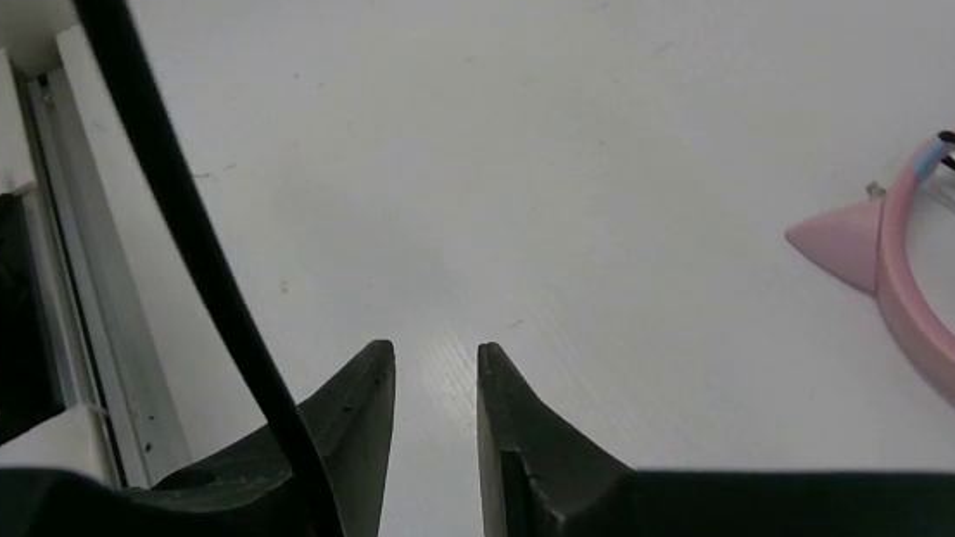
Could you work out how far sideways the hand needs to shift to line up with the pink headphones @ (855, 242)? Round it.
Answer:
8 inches to the right.
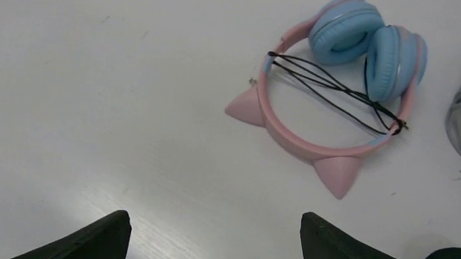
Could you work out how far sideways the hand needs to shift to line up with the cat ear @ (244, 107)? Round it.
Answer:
1 inch to the right.
